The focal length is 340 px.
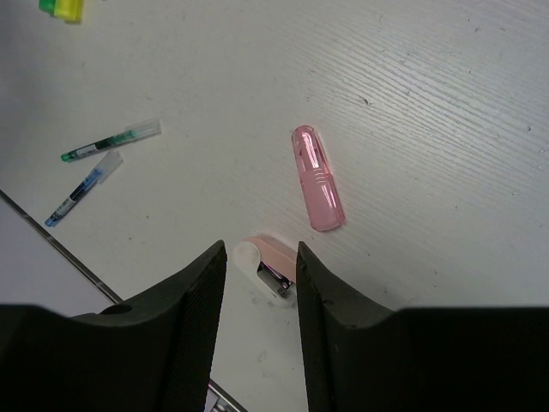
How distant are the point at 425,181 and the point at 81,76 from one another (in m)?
0.372

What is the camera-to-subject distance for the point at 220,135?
12.13 inches

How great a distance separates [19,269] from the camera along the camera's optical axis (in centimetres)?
43.7

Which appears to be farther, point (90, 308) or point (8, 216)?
point (8, 216)

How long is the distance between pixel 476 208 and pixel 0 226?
1.808 ft

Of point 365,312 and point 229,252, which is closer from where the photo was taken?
point 365,312

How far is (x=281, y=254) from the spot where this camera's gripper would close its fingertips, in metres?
0.121

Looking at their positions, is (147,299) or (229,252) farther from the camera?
(229,252)

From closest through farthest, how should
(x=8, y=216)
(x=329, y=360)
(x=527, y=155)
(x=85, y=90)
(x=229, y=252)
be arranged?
(x=329, y=360), (x=527, y=155), (x=229, y=252), (x=85, y=90), (x=8, y=216)

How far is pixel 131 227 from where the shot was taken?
0.358 metres

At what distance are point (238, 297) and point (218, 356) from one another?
2.65 inches

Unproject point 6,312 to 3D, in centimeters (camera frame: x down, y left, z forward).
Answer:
(1.0, 2.7, 3.4)

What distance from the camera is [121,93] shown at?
0.350 m

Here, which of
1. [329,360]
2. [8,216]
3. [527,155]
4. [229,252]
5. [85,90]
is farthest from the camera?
[8,216]

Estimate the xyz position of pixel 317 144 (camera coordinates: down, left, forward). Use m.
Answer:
(-0.053, -0.034, 0.266)

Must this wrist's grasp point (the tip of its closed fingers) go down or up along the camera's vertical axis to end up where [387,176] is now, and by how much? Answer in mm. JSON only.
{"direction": "up", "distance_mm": 43}

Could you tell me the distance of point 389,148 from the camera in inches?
9.93

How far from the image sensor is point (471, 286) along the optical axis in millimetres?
237

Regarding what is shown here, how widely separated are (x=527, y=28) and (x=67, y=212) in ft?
1.521

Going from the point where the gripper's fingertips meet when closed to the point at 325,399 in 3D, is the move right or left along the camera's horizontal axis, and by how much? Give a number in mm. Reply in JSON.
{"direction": "right", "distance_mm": 18}

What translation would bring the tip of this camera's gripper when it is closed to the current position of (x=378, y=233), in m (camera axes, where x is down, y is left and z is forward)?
(0.001, -0.087, 0.110)

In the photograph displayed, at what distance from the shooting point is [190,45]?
314mm

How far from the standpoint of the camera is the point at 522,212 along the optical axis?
0.729ft

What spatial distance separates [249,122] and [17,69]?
33.4 cm

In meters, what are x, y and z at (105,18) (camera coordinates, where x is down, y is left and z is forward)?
(-0.204, 0.179, 0.352)

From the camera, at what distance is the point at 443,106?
23.6 cm

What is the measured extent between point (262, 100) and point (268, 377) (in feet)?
0.814
